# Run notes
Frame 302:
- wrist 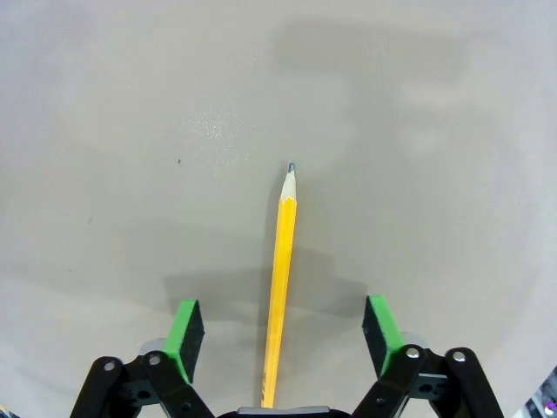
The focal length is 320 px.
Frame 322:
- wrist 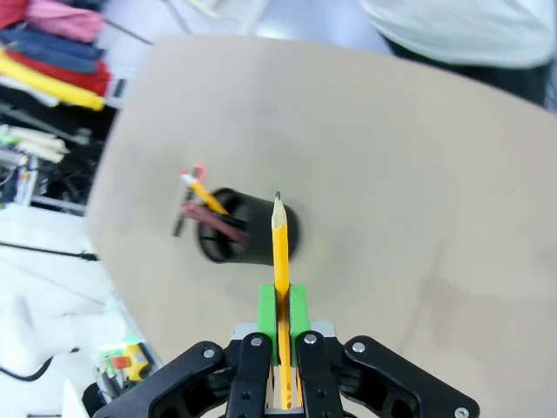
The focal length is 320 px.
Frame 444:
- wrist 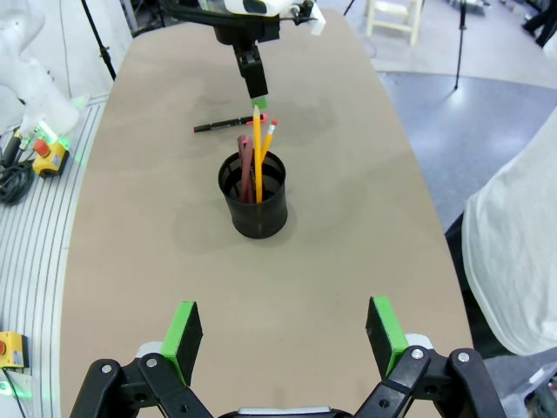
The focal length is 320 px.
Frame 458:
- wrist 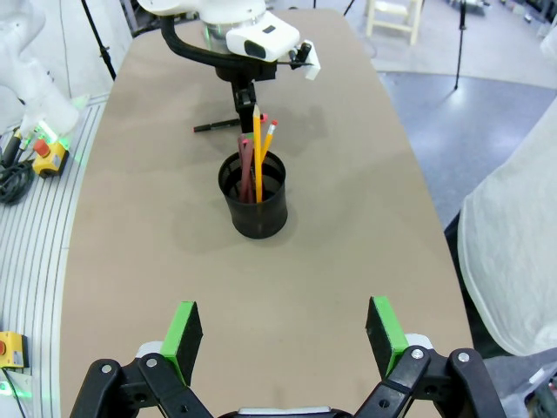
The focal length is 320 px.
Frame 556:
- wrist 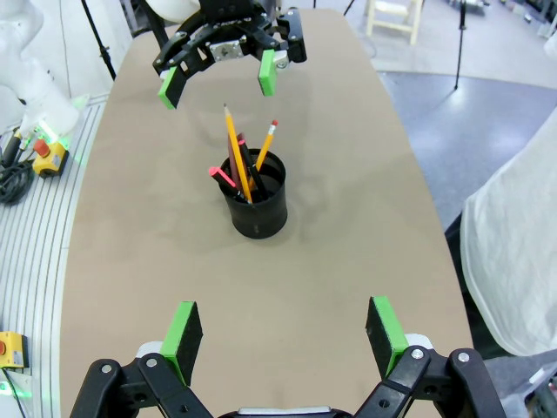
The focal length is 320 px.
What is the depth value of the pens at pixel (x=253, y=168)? 38.1 cm
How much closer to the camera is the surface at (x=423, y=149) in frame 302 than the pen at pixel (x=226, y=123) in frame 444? 41.9 cm
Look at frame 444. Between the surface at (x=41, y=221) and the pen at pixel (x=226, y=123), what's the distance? 53.8 cm
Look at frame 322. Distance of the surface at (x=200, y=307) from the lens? 47.8 cm
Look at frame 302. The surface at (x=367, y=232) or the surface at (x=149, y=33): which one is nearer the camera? the surface at (x=149, y=33)
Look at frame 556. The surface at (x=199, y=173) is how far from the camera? 50.3 cm
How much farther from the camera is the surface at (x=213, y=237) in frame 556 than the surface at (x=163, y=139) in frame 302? 32.3 cm
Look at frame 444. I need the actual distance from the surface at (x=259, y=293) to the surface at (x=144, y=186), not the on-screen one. 26.5 cm
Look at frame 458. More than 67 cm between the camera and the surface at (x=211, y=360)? no
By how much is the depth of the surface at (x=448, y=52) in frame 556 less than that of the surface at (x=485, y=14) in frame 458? 51.8 cm
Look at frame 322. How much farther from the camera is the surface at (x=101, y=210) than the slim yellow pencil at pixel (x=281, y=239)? 60.8 cm
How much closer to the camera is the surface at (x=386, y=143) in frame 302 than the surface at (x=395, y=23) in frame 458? 219.9 cm
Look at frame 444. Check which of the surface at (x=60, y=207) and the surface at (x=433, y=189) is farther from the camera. the surface at (x=433, y=189)
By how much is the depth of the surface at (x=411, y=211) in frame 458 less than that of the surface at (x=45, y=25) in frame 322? 70.0 cm
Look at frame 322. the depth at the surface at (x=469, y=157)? 28.1 cm
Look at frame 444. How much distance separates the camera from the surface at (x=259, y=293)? 40.9 cm
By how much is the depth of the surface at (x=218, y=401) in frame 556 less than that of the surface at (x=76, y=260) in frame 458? 9.5 cm
